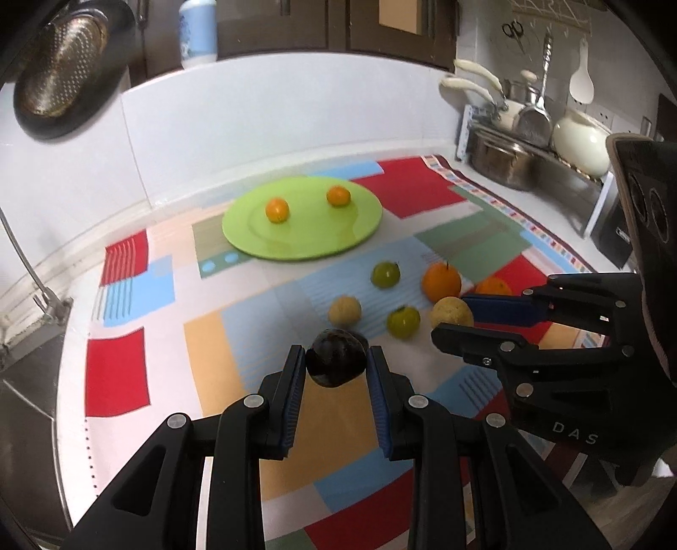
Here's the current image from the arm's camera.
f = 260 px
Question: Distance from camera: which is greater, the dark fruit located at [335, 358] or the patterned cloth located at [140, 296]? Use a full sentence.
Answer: Of the dark fruit located at [335, 358] and the patterned cloth located at [140, 296], the one sitting further away is the patterned cloth.

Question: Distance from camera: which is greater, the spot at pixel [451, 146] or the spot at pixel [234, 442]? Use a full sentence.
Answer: Of the spot at pixel [451, 146] and the spot at pixel [234, 442], the one sitting further away is the spot at pixel [451, 146].

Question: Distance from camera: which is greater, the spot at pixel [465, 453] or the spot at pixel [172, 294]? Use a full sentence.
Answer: Of the spot at pixel [465, 453] and the spot at pixel [172, 294], the one sitting further away is the spot at pixel [172, 294].

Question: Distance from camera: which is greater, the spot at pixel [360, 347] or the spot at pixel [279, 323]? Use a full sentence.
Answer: Of the spot at pixel [360, 347] and the spot at pixel [279, 323], the one sitting further away is the spot at pixel [279, 323].

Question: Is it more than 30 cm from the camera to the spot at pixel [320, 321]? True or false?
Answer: false

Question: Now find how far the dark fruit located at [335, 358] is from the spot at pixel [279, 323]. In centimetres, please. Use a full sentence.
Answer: distance from the spot at pixel [279, 323] to the dark fruit located at [335, 358] is roughly 12.9 cm

